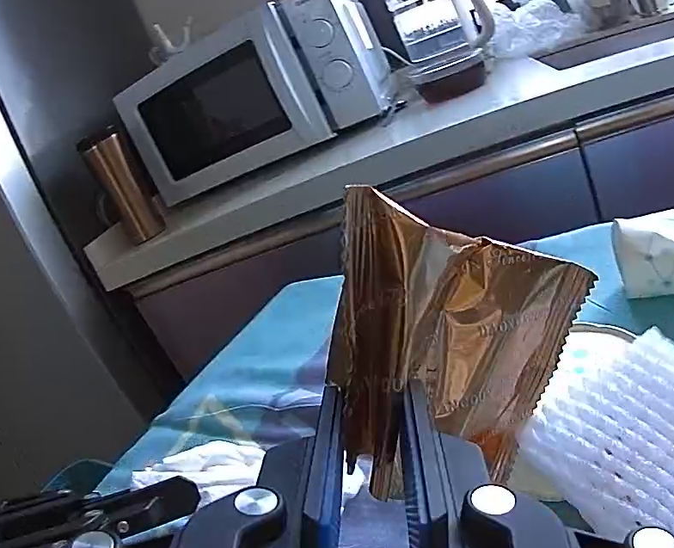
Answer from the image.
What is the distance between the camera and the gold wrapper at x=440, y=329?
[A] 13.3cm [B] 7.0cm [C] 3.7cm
[A] 13.3cm
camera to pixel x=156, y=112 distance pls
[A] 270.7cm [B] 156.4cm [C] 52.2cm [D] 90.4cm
[D] 90.4cm
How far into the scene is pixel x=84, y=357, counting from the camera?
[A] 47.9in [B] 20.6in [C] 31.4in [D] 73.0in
[C] 31.4in
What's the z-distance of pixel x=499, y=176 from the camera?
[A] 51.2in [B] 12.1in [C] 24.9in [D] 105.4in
[C] 24.9in
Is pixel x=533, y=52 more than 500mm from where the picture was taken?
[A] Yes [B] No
[A] Yes
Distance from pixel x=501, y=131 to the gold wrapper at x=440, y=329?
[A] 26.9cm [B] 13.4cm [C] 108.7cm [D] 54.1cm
[D] 54.1cm
